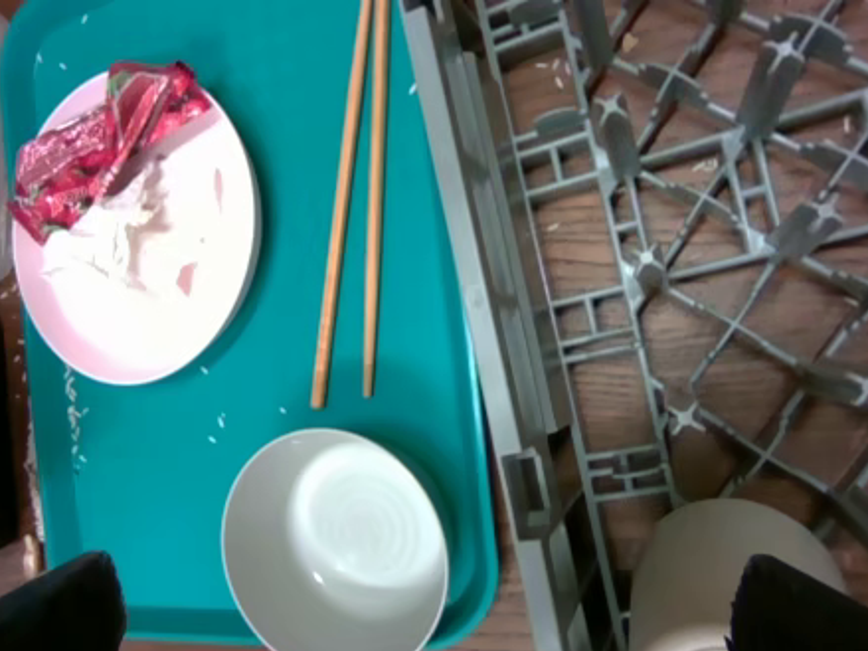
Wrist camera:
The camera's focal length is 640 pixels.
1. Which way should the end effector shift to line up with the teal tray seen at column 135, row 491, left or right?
Left
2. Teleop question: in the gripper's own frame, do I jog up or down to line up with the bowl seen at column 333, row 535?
Down
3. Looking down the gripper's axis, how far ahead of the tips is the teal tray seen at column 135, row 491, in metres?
0.257 m
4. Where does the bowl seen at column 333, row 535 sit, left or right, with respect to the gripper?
Left
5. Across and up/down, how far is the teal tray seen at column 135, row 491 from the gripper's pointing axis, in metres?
Left by 0.184 m; down by 0.175 m
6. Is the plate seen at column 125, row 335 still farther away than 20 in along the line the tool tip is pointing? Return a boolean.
False
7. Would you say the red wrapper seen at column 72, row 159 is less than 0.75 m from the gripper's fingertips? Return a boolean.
True
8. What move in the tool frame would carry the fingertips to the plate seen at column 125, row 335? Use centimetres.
Left by 18.7 cm; down by 8.2 cm; forward by 29.0 cm
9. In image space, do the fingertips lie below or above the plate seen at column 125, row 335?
Below
